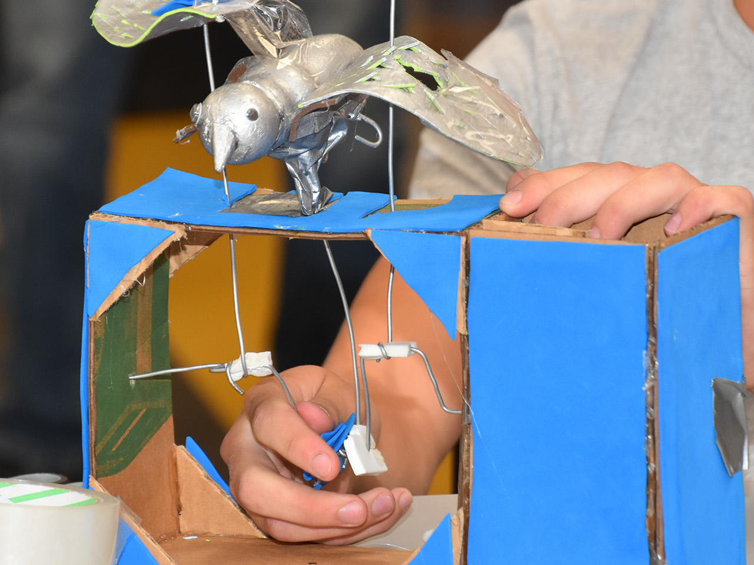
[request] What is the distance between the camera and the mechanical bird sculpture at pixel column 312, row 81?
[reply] It's roughly 815 millimeters from the lens.
